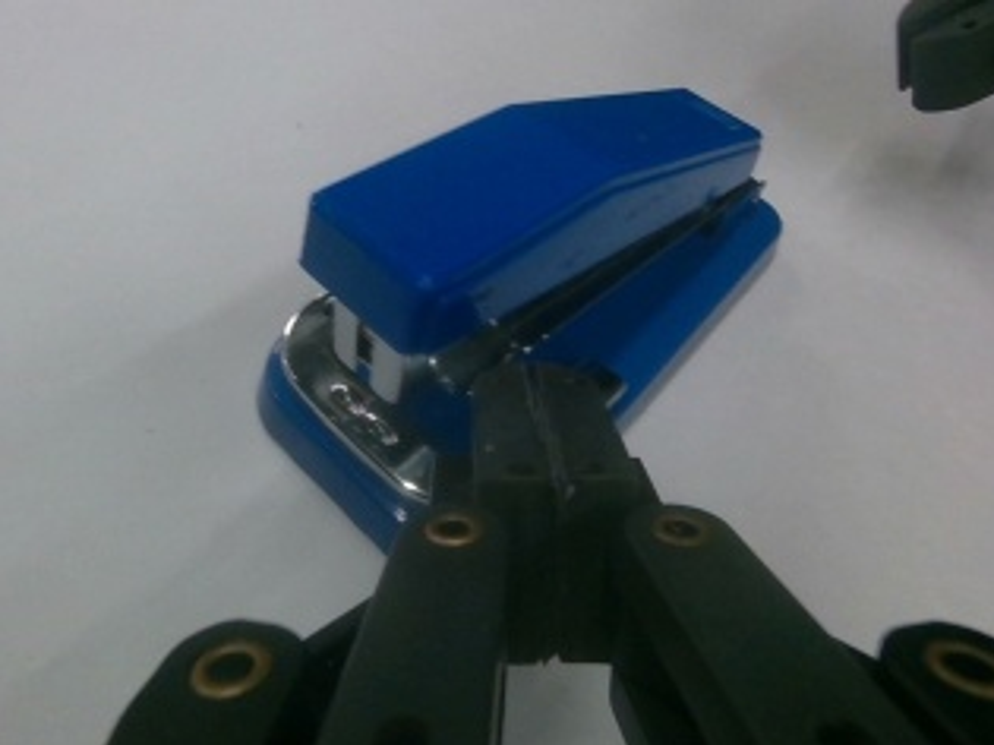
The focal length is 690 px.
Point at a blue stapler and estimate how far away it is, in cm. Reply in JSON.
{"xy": [556, 238], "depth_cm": 9.7}
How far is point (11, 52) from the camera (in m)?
0.19
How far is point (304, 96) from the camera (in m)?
0.20
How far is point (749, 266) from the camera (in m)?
0.17
